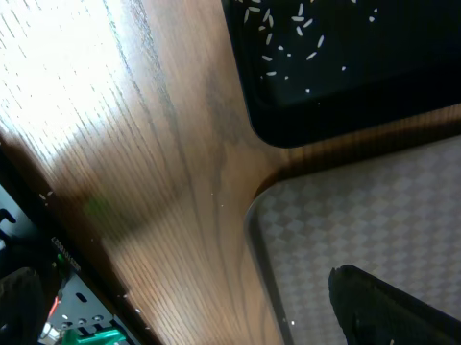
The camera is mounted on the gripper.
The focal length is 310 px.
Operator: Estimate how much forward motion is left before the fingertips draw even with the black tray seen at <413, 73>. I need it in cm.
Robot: 13.5
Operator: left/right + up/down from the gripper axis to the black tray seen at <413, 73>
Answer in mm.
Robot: right 146, then up 43
